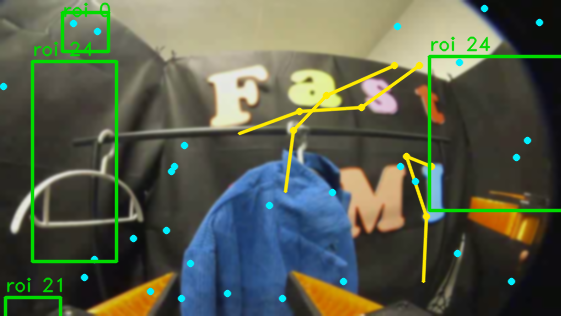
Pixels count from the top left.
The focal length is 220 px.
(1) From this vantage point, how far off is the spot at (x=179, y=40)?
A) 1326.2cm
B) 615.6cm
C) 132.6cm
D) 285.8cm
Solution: C
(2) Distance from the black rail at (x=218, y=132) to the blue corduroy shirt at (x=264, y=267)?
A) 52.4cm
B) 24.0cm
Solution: B
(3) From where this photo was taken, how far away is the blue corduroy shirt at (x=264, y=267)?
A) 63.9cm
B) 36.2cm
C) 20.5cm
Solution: C
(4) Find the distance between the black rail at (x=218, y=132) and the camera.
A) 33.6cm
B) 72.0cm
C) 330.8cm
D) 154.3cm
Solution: A
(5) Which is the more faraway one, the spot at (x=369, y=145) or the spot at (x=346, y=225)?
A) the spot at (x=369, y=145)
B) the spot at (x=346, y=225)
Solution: A
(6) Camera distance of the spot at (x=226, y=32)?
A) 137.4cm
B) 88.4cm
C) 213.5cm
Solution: A
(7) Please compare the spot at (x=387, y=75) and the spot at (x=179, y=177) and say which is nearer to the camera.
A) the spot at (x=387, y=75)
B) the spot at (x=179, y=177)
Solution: B
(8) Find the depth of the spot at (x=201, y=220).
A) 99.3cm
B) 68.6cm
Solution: B
